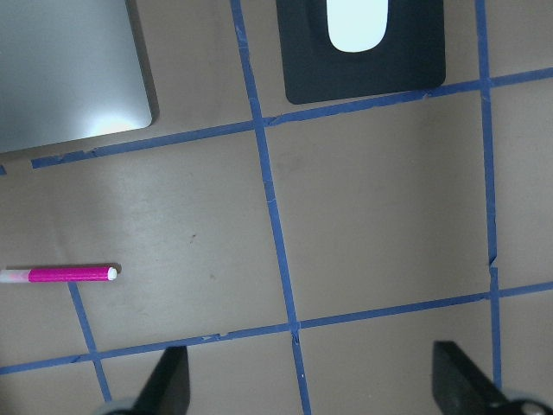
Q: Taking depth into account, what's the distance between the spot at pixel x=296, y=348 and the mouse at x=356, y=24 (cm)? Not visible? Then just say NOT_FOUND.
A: 36.5
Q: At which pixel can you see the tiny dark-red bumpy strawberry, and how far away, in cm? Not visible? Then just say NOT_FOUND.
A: NOT_FOUND
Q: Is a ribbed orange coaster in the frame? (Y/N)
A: N.
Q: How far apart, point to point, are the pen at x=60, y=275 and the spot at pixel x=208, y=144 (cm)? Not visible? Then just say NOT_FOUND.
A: 22.4
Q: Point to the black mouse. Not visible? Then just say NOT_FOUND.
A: NOT_FOUND
